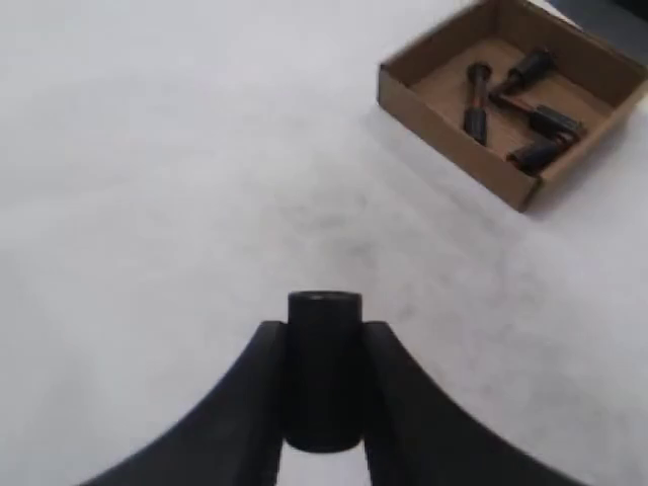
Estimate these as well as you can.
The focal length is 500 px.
> From this vantage point, how far off is pixel <582, 247>? A rough figure will do.
About 14 inches.
> From this vantage point, how far off is the white tabletop at pixel <152, 152>? A rough figure will do.
About 16 inches.
> From this vantage point, how far off is pixel <143, 173>? A rough figure will do.
About 15 inches.
